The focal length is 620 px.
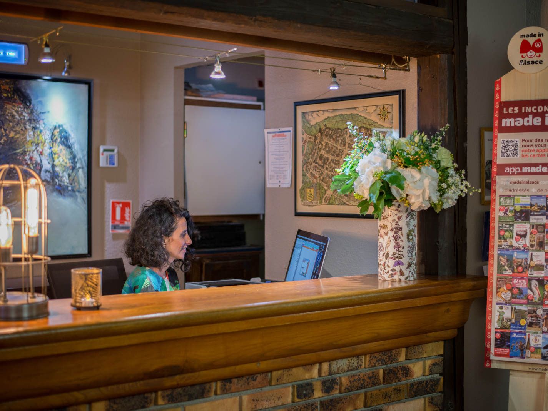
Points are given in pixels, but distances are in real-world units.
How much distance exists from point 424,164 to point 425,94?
1.74 feet

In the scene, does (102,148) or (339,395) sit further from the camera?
(102,148)

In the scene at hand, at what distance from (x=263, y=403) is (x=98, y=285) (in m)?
0.79

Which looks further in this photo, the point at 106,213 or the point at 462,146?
the point at 106,213

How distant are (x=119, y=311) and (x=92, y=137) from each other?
3335mm

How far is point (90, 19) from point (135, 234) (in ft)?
4.00

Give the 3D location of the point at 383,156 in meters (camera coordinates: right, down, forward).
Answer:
(0.48, -0.22, 2.69)

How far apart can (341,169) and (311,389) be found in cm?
102

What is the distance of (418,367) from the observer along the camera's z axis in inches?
113

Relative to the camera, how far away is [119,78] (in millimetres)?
5222

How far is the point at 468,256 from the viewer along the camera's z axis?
334 cm

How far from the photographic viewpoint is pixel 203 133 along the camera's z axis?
576cm

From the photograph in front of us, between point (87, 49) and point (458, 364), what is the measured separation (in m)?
3.77

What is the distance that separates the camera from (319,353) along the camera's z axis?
8.10 feet

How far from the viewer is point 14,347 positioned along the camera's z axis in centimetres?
174

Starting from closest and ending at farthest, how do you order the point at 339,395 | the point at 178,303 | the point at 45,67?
1. the point at 178,303
2. the point at 339,395
3. the point at 45,67

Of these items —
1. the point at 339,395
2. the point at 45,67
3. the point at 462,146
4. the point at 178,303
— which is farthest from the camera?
the point at 45,67

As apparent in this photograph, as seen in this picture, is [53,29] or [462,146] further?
[53,29]

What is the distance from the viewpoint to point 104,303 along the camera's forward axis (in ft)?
7.12

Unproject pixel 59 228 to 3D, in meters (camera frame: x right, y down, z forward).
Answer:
(-1.71, 0.19, 4.94)

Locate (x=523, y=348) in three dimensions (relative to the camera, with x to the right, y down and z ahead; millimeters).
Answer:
(1161, 665, 2849)

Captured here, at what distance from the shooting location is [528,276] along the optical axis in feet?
9.34

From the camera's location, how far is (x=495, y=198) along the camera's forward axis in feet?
9.50
